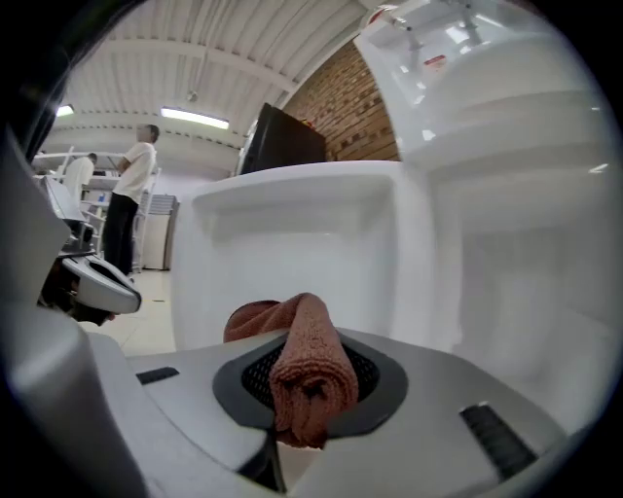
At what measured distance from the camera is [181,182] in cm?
260.0

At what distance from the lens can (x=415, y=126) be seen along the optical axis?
8.9cm

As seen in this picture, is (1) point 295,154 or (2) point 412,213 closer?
(2) point 412,213

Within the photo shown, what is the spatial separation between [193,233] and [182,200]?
0.05m

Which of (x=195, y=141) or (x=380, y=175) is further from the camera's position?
(x=195, y=141)

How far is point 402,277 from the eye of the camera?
101 mm

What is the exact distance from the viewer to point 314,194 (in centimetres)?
15.3

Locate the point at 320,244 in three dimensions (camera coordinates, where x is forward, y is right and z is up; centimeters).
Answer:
(16.1, 0.9, 0.5)

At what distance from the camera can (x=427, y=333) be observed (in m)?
0.09

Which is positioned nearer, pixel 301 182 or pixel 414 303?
pixel 414 303

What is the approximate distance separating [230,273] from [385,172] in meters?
0.21

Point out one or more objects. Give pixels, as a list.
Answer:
- cloth (310,361)

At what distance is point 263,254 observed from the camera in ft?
0.58

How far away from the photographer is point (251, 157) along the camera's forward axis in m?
0.48

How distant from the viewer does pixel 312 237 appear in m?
0.17

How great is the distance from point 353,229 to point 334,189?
4.6cm

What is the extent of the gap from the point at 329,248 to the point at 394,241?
0.224ft

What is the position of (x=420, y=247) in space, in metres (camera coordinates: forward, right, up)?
(0.099, 0.083, 0.001)
